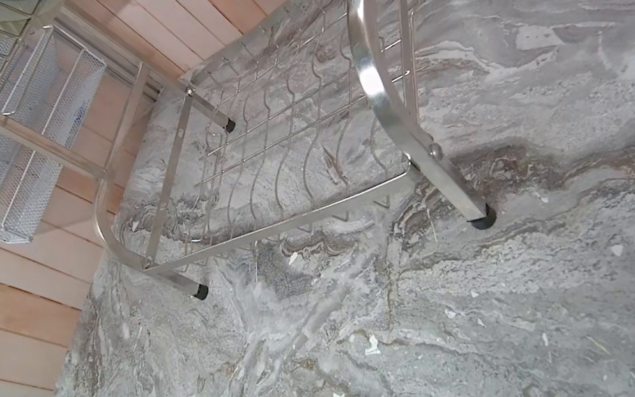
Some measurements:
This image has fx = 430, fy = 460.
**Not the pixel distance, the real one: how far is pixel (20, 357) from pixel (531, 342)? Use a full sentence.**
The distance of pixel (20, 357) from pixel (531, 342) is about 768 millimeters.

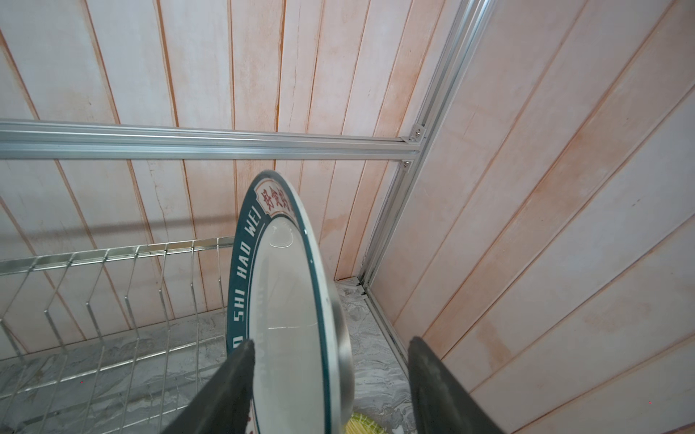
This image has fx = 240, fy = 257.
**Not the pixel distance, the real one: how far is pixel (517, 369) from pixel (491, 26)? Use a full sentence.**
The distance of pixel (517, 369) from pixel (491, 26) is about 508 millimeters.

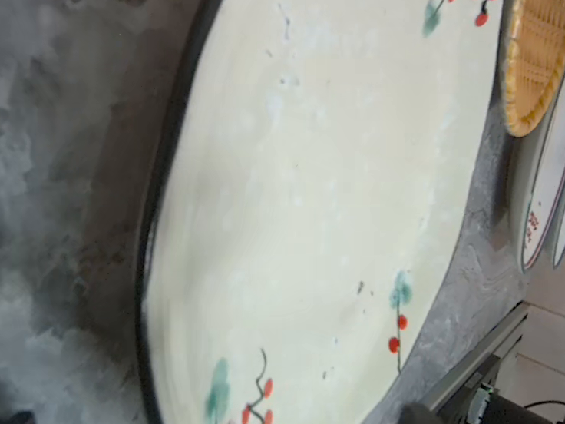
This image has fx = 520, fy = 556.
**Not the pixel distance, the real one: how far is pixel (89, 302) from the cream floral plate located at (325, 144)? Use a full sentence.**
The distance of pixel (89, 302) from the cream floral plate located at (325, 144) is about 81 millimeters.

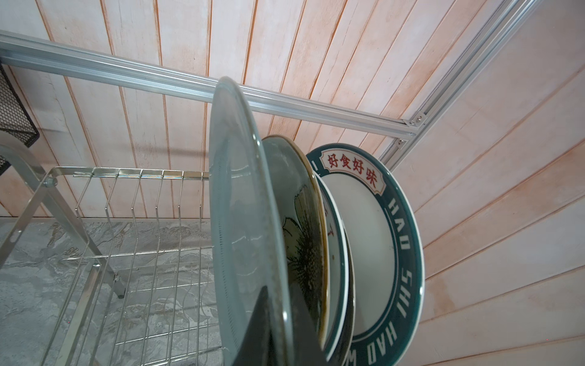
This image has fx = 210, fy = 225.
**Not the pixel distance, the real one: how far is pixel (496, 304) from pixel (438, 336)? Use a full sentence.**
The distance of pixel (496, 304) from pixel (438, 336) is about 147 millimeters.

